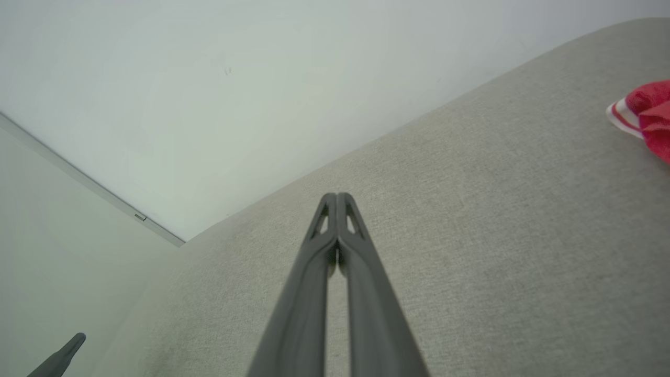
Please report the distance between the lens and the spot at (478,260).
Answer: Roughly 0.202 m.
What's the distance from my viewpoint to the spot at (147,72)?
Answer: I'd say 0.610 m.
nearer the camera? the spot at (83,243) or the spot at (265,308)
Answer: The spot at (265,308), I think.
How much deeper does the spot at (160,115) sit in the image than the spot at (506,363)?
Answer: Close to 0.526 m.
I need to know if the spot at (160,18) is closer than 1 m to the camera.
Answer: yes
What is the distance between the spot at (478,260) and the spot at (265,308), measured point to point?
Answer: I get 0.236 m.
